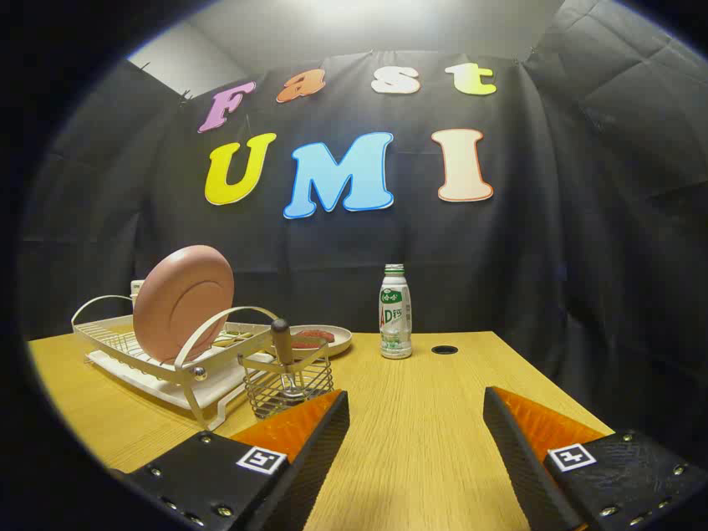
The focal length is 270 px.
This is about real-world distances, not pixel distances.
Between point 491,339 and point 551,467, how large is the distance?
1.929 ft

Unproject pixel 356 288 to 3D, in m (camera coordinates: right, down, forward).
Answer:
(0.006, 0.073, 0.755)

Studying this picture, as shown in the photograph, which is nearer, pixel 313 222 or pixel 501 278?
pixel 501 278

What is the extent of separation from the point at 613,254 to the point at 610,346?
0.261m

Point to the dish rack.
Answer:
(127, 341)

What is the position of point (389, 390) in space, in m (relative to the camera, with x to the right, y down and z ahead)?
(0.041, 0.193, 0.334)

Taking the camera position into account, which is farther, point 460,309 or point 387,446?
point 460,309

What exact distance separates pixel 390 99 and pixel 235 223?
713 mm

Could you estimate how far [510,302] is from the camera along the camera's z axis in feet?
2.150

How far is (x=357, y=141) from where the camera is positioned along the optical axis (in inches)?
31.28

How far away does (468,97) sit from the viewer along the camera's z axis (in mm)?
736

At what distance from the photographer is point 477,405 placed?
0.820ft

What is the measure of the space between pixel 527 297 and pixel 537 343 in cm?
16.3

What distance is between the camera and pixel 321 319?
0.773 m

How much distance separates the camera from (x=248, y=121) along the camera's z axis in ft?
3.035

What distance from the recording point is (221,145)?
939mm

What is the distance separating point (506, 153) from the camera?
68.3cm

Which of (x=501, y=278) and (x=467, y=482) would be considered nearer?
(x=467, y=482)
